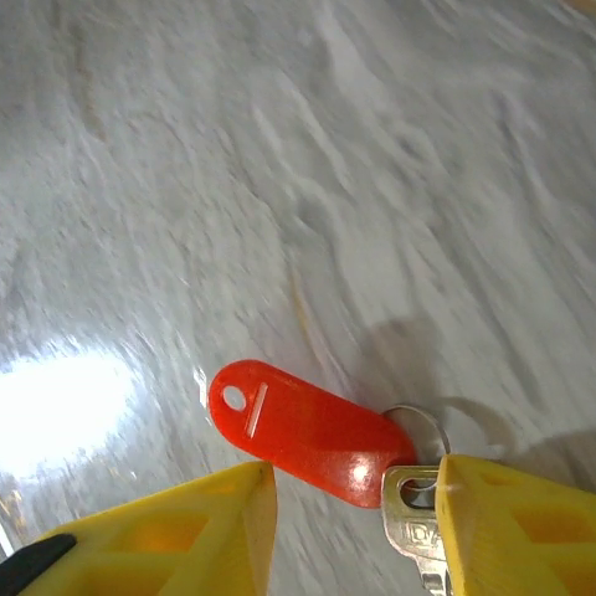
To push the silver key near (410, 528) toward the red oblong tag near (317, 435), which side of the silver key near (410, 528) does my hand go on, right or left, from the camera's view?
right

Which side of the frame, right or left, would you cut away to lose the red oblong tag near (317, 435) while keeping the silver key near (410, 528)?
left

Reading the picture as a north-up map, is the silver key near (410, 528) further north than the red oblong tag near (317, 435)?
no

